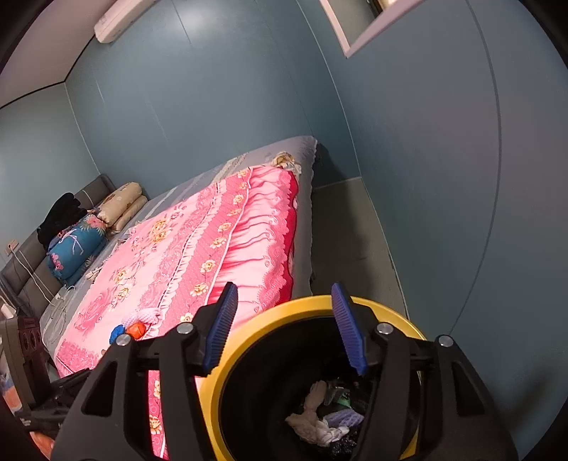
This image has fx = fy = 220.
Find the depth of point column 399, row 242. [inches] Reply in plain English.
Point column 399, row 242 has a depth from the camera of 29.3 inches.
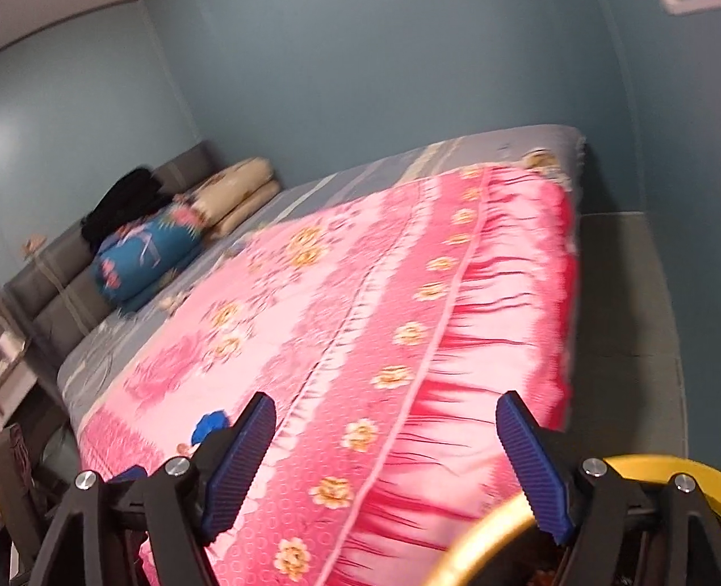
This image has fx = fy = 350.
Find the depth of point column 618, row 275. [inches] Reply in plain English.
Point column 618, row 275 has a depth from the camera of 40.0 inches.
